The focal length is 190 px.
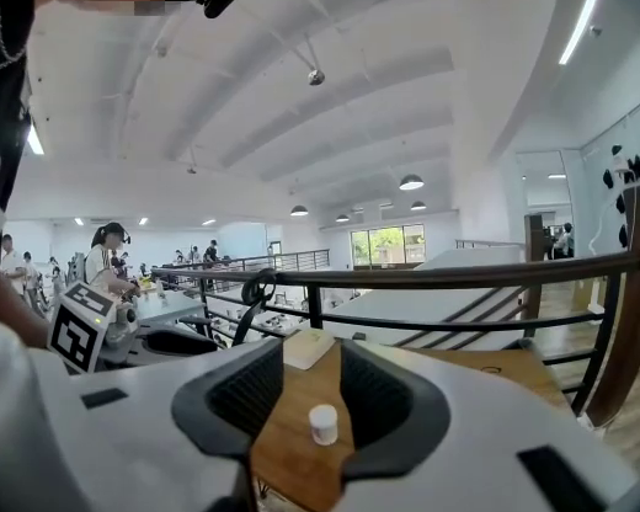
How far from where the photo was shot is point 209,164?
4.223 m

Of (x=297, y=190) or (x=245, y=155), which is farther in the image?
(x=297, y=190)

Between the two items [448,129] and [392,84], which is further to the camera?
[448,129]

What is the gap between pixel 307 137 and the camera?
3686 mm

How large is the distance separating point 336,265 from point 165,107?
6042 millimetres

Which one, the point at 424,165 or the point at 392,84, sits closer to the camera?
the point at 392,84

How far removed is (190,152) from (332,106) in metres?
3.229

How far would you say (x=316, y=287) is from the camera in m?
0.936

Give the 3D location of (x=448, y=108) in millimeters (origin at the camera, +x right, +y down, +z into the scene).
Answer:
(2635, -2928, 2707)

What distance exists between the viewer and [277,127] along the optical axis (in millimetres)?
3271

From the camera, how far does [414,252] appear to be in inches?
231.29

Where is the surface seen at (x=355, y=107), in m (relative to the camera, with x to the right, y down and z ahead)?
(0.669, -2.734, 2.843)

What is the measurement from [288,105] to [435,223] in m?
5.540

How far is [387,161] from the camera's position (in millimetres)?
4614

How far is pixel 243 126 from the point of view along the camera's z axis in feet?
10.090

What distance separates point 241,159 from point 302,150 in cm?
152.9

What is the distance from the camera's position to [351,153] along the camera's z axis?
4300 millimetres

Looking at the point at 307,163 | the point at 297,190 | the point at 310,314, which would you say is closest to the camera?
the point at 310,314

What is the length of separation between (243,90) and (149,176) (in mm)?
3529

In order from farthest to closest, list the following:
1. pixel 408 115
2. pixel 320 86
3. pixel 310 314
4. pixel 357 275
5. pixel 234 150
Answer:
pixel 234 150 > pixel 408 115 > pixel 320 86 > pixel 310 314 > pixel 357 275

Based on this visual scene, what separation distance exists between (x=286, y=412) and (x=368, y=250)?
20.199 feet

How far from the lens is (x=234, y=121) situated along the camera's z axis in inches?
112.76

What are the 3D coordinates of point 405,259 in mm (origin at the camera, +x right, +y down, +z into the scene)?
(2880, 122, 5986)
